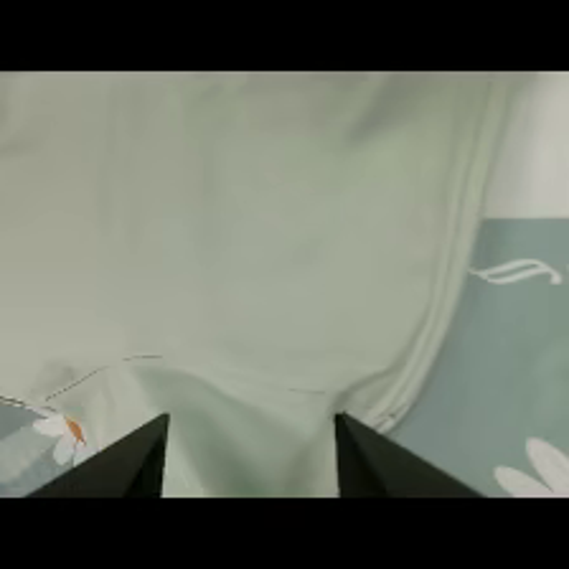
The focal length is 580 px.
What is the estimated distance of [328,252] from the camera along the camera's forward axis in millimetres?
245

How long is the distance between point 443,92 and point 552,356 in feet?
0.344

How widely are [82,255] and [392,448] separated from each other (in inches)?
8.54

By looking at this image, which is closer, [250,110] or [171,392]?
[250,110]

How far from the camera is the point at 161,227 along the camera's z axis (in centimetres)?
28.6

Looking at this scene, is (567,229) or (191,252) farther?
(191,252)

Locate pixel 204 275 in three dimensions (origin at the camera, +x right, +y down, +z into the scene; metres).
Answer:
(-0.021, -0.020, 0.287)

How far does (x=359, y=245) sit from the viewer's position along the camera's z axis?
236 mm

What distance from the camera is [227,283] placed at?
28.2 centimetres

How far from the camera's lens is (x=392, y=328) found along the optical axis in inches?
9.74

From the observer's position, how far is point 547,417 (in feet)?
0.758

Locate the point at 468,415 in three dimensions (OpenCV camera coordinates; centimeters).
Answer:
(9.5, 4.2, 24.9)

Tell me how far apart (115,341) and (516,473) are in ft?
0.718

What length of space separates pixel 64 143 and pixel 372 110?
0.524 ft

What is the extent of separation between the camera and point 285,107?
0.225 m

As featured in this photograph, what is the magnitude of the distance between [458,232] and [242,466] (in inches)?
7.23

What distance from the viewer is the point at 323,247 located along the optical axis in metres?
0.245

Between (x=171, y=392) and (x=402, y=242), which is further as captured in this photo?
(x=171, y=392)

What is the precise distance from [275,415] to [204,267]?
0.283 feet

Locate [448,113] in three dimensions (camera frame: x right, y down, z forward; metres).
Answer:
(0.068, -0.068, 0.196)

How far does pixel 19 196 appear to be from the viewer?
323mm
